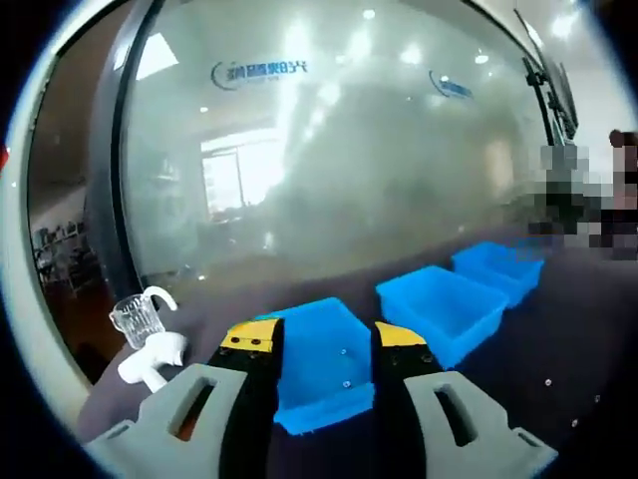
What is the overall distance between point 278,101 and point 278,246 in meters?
0.35

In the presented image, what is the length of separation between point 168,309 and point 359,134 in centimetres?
63.7

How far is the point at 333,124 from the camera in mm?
461

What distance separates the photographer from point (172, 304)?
384 mm

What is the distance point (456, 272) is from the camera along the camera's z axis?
1.144 feet

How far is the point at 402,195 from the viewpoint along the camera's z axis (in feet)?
1.73

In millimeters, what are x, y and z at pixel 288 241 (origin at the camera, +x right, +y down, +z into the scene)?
(-85, 24, 487)

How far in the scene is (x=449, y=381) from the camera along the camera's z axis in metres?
0.05

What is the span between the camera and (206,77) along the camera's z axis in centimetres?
37.3

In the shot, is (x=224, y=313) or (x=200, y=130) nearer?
(x=224, y=313)

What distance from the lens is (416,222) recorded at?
21.68 inches

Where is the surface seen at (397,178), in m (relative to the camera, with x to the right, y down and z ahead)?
(0.188, -0.139, 0.517)

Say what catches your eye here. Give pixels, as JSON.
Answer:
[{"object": "frosted glass wall", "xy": [349, 150]}, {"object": "clear glass mug", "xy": [138, 317]}]

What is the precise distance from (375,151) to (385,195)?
114 mm

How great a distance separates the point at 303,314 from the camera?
28.6cm

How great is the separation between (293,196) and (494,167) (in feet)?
2.55

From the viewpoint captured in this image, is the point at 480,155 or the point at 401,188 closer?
the point at 401,188
